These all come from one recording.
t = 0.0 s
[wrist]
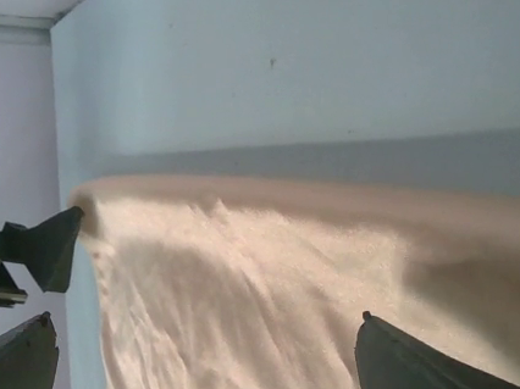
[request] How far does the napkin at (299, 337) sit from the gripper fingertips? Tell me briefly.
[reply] The napkin at (299, 337) is 87 mm away.
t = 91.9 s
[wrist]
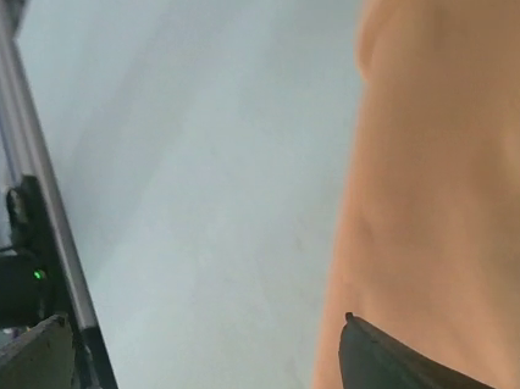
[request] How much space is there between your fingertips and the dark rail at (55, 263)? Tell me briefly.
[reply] It measures 303 mm.
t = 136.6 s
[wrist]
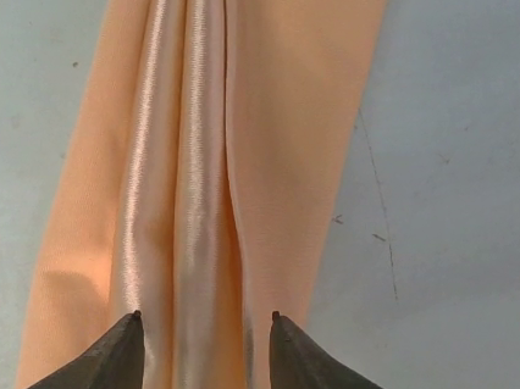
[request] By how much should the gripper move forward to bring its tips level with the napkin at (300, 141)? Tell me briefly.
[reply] Estimated 63 mm.
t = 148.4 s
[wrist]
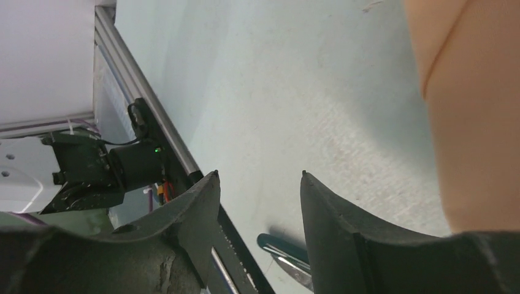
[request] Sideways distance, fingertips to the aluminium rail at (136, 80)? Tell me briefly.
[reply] Roughly 194 mm to the left.
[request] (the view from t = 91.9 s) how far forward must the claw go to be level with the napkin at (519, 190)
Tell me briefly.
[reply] About 33 mm.
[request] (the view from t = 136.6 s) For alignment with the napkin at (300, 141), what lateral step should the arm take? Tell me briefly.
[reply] 32 mm to the right, more or less.
